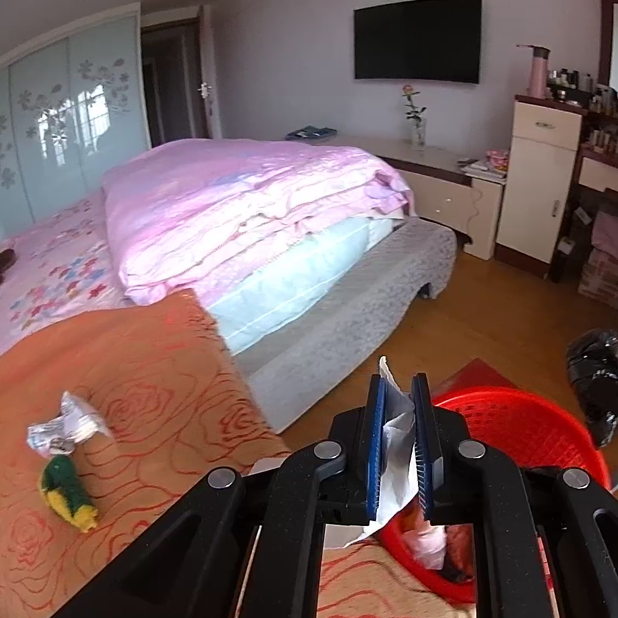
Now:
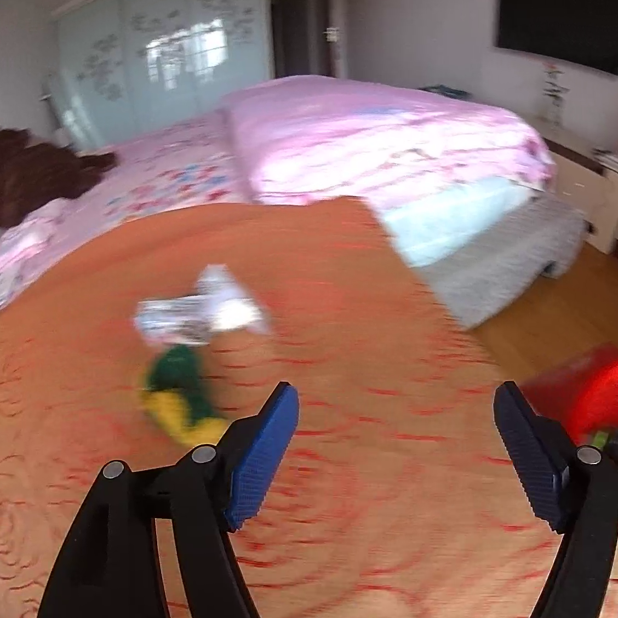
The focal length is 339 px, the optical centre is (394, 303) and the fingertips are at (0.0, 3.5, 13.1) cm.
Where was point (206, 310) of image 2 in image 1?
[67, 428]
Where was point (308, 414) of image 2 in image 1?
[143, 495]
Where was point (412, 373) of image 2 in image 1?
[208, 455]
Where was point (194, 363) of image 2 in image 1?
[73, 466]
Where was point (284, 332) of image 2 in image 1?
[127, 433]
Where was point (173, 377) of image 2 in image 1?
[57, 479]
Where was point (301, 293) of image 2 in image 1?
[136, 397]
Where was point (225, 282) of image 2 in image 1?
[73, 405]
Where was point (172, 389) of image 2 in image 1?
[55, 489]
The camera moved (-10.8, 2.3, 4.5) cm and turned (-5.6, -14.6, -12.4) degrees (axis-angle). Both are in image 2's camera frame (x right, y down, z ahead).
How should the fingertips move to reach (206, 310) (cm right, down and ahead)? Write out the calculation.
In image 1: (67, 428)
Lens distortion: too large to triangulate
Depth ≈ 17.2 cm
Right of the camera ≈ -10.7 cm
Down from the camera ≈ 0.4 cm
From the fingertips = (right, down, depth) - fingertips = (-10.7, 0.4, 17.2) - (0.0, 3.5, 13.1) = (-10.7, -3.1, 4.1) cm
If I closed now, would that point be between the fingertips? no
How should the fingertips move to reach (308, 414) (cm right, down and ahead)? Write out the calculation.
In image 1: (143, 495)
Lens distortion: too large to triangulate
Depth ≈ 17.4 cm
Right of the camera ≈ -4.7 cm
Down from the camera ≈ 6.1 cm
From the fingertips = (right, down, depth) - fingertips = (-4.7, 6.1, 17.4) - (0.0, 3.5, 13.1) = (-4.7, 2.6, 4.3) cm
If I closed now, would that point be between the fingertips? no
